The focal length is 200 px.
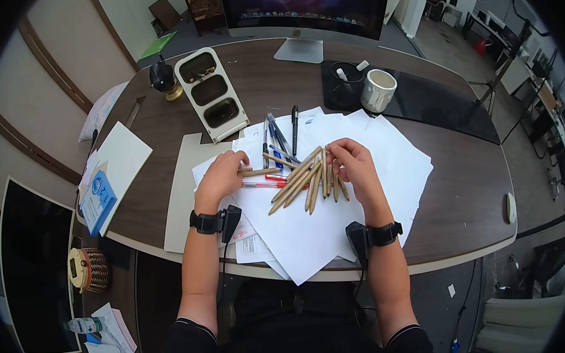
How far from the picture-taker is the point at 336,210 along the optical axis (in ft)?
1.335

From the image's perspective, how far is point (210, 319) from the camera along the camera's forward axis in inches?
10.41

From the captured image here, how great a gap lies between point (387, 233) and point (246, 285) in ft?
1.416

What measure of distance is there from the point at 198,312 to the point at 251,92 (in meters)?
0.584

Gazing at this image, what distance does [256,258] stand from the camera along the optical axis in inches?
14.85

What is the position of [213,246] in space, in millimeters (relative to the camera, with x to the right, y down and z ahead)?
(-127, 126, 339)

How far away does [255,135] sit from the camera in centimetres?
49.4

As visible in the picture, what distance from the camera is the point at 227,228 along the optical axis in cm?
35.5

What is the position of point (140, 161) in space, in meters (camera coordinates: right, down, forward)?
(-0.436, -0.052, 0.509)

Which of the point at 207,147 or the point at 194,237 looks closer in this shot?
the point at 194,237

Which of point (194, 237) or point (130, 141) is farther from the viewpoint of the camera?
point (130, 141)

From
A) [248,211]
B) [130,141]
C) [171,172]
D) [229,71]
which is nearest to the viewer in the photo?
[248,211]

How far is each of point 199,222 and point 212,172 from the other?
94mm

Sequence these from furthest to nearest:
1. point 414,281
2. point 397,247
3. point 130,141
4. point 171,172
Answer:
point 414,281 → point 130,141 → point 171,172 → point 397,247

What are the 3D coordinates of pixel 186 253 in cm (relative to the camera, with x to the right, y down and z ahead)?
(-17.9, 14.1, 32.6)

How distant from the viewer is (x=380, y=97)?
43.9cm

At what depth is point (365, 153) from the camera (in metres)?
0.335

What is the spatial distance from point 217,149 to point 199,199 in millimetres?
199

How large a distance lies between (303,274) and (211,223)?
196mm

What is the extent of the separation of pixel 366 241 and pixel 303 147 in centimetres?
25.1

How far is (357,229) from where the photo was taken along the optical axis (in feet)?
1.040

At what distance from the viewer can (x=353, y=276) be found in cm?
36.7

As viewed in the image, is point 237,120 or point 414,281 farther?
point 414,281
